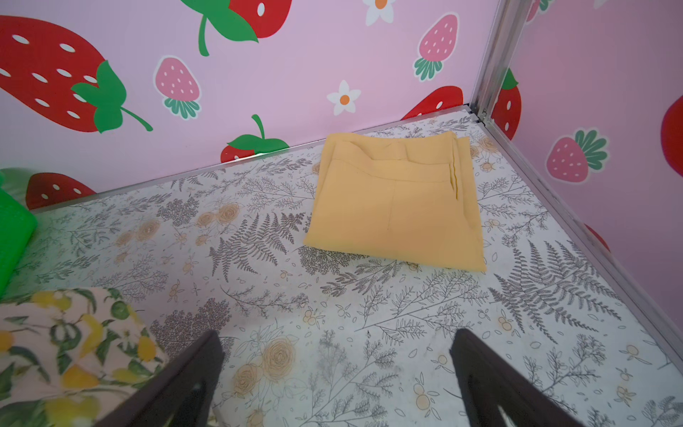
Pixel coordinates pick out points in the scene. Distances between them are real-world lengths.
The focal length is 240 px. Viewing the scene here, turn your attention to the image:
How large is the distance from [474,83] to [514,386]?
0.54 m

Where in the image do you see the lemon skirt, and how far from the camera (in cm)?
(66, 352), 14.3 cm

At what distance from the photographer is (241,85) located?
41.7 centimetres

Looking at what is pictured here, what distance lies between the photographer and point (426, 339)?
26.6cm

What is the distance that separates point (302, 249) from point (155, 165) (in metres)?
0.39

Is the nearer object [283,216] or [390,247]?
[390,247]

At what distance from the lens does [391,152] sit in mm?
408

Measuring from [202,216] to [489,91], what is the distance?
576 mm

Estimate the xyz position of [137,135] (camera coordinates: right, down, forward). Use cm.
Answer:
(-38.1, -13.2, 45.6)

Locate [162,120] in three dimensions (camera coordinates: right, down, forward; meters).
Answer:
(-0.324, -0.153, 0.442)

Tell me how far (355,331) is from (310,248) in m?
0.12

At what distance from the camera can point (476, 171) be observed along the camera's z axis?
0.39m

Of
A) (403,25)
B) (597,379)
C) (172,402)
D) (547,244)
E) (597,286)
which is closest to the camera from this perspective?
(172,402)

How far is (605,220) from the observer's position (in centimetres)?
31.7

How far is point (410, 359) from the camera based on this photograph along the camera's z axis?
25.8 cm

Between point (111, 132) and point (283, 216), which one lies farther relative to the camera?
point (111, 132)

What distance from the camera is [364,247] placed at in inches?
12.56

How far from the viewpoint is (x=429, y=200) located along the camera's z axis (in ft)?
1.14

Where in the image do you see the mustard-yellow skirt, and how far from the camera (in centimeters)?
(395, 199), 35.4 centimeters
